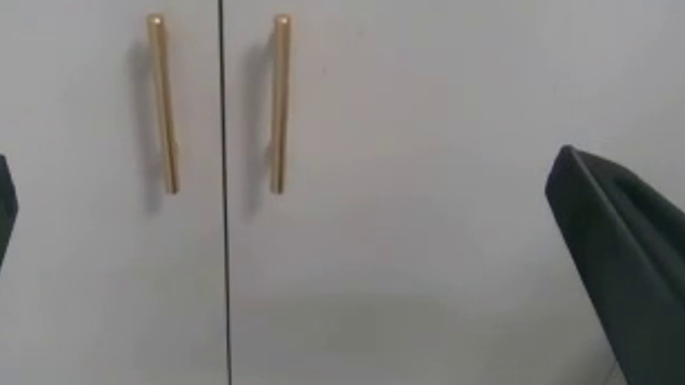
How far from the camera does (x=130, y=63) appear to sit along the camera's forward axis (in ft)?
1.605

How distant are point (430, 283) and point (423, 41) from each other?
0.841 feet

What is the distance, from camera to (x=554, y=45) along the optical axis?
53.3 centimetres

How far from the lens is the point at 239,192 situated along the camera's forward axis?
22.95 inches

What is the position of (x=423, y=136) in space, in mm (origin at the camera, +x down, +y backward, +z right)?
(-42, -571, 59)

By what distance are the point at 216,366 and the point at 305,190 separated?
249 millimetres

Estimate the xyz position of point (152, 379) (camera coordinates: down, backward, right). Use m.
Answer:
(0.196, -0.736, -0.200)

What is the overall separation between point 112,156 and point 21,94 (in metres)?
0.083

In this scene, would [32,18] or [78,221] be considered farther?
[78,221]

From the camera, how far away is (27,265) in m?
0.603

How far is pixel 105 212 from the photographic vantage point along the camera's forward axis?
57.6cm

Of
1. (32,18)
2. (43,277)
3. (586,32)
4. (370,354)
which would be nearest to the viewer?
(32,18)

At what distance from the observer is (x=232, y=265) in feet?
2.091

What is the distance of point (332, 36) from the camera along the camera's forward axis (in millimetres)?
501

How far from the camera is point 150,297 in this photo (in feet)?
2.132

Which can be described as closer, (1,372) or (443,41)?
(443,41)

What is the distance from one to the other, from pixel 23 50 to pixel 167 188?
0.462 ft

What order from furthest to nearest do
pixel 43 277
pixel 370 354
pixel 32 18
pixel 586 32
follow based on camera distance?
pixel 370 354, pixel 43 277, pixel 586 32, pixel 32 18

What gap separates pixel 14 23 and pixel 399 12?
0.256m

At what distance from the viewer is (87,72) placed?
48.9cm

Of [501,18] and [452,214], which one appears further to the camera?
[452,214]

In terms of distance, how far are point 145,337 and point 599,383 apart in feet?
1.621

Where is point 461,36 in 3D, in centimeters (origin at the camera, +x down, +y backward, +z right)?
(-10.7, -51.7, 7.9)
